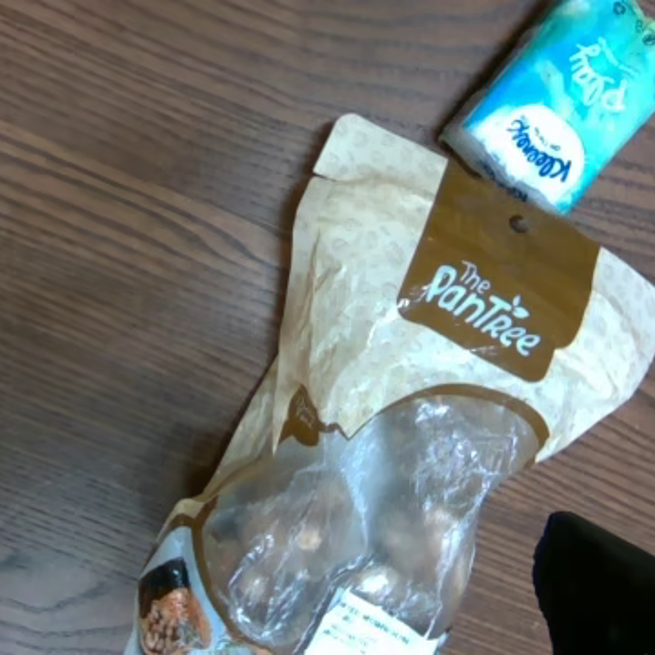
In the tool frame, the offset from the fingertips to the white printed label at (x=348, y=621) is 3.6 cm to the right, 11.8 cm down and 7.5 cm forward.
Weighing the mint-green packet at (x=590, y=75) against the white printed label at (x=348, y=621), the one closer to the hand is the white printed label.
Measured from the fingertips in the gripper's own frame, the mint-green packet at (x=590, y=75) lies 12.0 cm to the right, 6.1 cm up and 15.5 cm forward.
